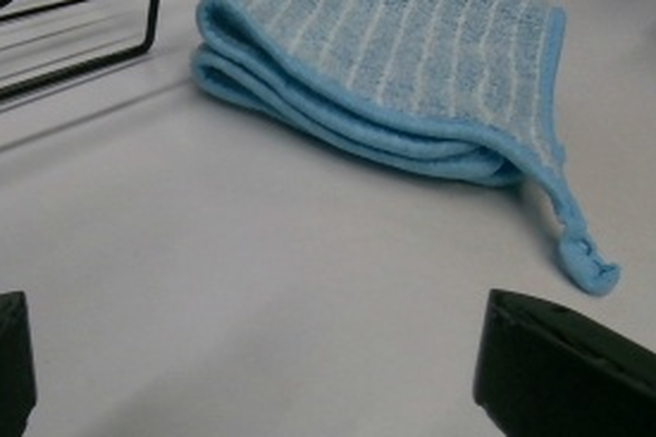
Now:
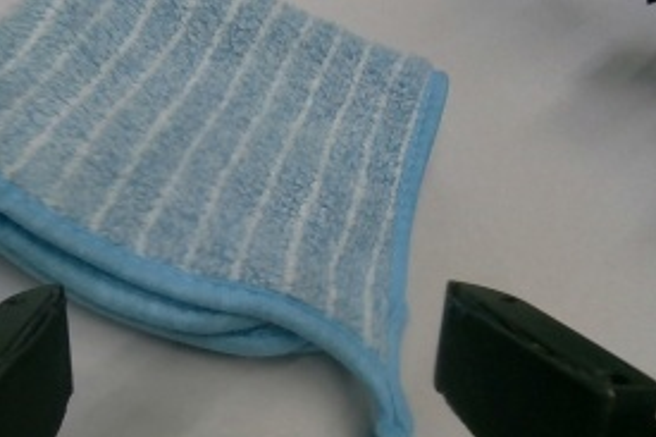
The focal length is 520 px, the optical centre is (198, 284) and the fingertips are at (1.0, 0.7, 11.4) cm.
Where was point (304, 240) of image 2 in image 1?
[486, 104]
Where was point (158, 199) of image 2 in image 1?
[382, 77]
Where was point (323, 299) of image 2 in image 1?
[512, 132]
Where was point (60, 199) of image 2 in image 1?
[324, 70]
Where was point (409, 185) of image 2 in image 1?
[546, 80]
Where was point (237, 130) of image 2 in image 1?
[419, 42]
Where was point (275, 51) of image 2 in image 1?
out of view
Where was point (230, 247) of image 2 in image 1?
[442, 100]
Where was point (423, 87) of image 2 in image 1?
[546, 16]
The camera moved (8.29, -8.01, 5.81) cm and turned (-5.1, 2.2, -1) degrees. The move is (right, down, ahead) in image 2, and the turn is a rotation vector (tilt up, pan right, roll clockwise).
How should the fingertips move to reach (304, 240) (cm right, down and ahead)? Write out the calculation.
Match in image 1: (486, 104)
Lens distortion: small
Without the rotation = (486, 104) rotated by (5.1, -2.2, 1) degrees = (473, 60)
Shift in y = 60 - 240 = -180 px
Pixels from centre = 60 - 284 = -224 px
Depth = (focal length × move down - pixels from centre × move ahead) / shift = (520 × (-8.01) - (-224) × 5.81) / (-180) = (-4165.2 - (-1301.44)) / (-180) = -2863.76 / (-180) = 15.9 cm
Right of the camera = (x - centre x) × depth / focal length = (304 - 198) × 15.9 / 520 = 3.2 cm
Down from the camera = (y - centre y) × depth / focal length = (240 - 284) × 15.9 / 520 = -1.3 cm
Offset = (right, down, depth) - fingertips = (3.2, -1.3, 15.9) - (1.0, 0.7, 11.4) = (2.2, -2.0, 4.5) cm
Would closing now pinch that exact spot? no
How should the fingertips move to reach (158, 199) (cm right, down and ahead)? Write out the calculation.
Match in image 1: (382, 77)
Lens distortion: small
Without the rotation = (382, 77) rotated by (5.1, -2.2, 1) degrees = (371, 28)
Shift in x = 371 - 158 = 213 px
Pixels from centre = 371 - 198 = 173 px
Depth = (focal length × move right - pixels from centre × move ahead) / shift = (520 × 8.29 - 173 × 5.81) / 213 = (4310.8 - 1005.13) / 213 = 3305.67 / 213 = 15.5 cm
Right of the camera = (x - centre x) × depth / focal length = (158 - 198) × 15.5 / 520 = -1.2 cm
Down from the camera = (y - centre y) × depth / focal length = (199 - 284) × 15.5 / 520 = -2.5 cm
Offset = (right, down, depth) - fingertips = (-1.2, -2.5, 15.5) - (1.0, 0.7, 11.4) = (-2.2, -3.2, 4.1) cm
Would closing now pinch that exact spot? no
